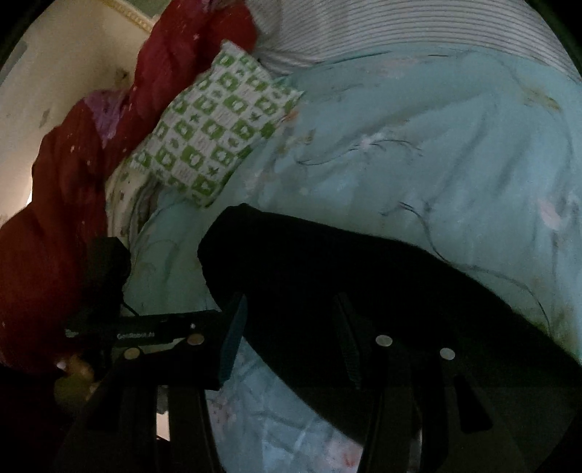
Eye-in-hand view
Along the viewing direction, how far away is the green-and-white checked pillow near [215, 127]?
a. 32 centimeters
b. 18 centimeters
a. 32 centimeters
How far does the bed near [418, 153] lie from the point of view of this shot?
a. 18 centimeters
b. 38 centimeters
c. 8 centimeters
a. 18 centimeters
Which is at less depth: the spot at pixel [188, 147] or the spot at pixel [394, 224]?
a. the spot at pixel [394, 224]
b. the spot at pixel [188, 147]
a. the spot at pixel [394, 224]
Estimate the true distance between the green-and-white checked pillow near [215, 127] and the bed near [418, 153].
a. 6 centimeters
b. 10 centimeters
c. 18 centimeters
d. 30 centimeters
d. 30 centimeters
